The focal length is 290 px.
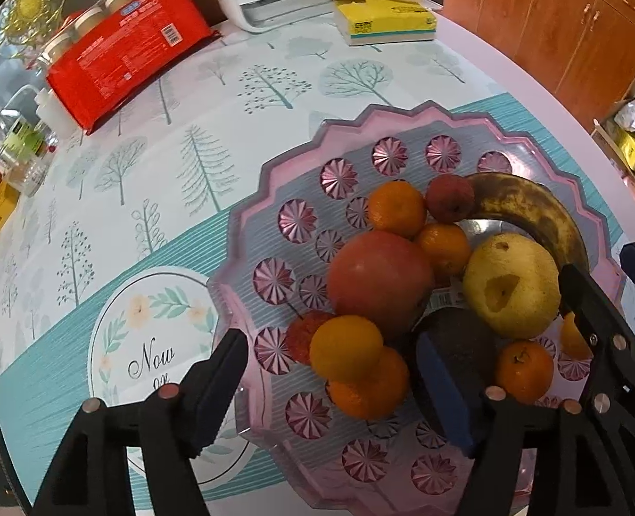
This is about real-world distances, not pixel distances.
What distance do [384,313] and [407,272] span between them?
0.083 feet

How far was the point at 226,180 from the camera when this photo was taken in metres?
0.264

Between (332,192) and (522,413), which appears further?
(332,192)

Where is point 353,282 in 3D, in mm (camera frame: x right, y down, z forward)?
(19, 13, 153)

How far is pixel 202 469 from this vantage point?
0.173 meters

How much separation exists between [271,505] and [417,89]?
1.411 ft

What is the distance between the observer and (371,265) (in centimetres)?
15.2

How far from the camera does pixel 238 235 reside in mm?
162

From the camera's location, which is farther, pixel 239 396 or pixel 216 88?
pixel 216 88

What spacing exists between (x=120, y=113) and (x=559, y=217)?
58.0 cm

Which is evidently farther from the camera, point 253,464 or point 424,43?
point 424,43

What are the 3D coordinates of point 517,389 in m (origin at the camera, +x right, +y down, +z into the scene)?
(0.113, 0.075, 0.123)

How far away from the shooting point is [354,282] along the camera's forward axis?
15.3 cm

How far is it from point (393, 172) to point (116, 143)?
15.30 inches

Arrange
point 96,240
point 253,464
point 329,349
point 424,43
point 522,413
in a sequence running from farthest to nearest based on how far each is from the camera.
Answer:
point 424,43, point 96,240, point 253,464, point 329,349, point 522,413

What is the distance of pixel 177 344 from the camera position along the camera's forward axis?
213 mm

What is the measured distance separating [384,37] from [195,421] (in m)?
0.452

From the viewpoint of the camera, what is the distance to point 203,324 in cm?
21.7

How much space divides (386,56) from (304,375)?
383mm

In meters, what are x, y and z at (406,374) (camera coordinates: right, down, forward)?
(0.048, 0.063, 0.142)

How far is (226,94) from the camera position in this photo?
0.318m

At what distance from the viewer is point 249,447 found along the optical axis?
0.586 feet

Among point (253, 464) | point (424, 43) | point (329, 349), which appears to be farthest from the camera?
point (424, 43)
